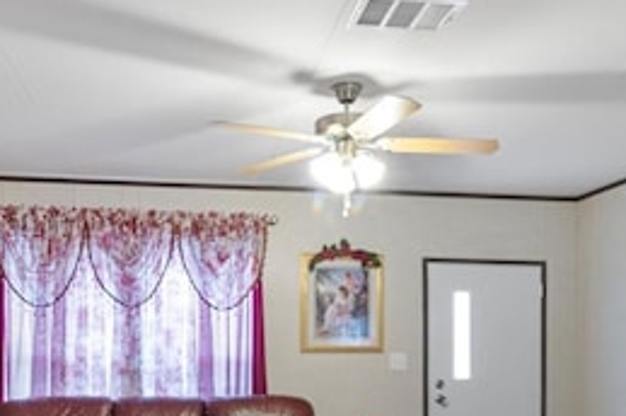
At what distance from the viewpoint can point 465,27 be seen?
2704 mm

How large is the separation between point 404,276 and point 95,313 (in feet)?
7.48

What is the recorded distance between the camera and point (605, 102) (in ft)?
11.5

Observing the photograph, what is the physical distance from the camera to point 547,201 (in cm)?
555

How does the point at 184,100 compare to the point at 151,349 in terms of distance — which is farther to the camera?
the point at 151,349

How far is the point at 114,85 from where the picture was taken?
309cm

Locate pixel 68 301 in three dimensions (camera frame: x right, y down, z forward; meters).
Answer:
(-1.69, 0.65, 4.52)

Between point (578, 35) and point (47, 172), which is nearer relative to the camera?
point (578, 35)

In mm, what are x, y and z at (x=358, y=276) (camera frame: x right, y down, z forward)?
(321, 538, 5115)

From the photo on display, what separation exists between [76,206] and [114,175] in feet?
1.26

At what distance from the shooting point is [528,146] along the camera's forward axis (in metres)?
4.19

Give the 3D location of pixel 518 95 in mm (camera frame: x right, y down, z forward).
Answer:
(914, -476, 3386)

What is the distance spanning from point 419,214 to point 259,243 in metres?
1.25

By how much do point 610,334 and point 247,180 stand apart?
2.78 meters

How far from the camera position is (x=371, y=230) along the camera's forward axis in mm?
5198

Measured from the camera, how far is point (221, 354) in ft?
15.4

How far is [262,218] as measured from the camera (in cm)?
493

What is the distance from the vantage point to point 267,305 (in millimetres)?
4914

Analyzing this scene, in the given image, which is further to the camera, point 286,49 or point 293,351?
point 293,351

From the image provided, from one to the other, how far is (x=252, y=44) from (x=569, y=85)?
1456 mm

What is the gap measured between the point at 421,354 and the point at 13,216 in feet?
10.1
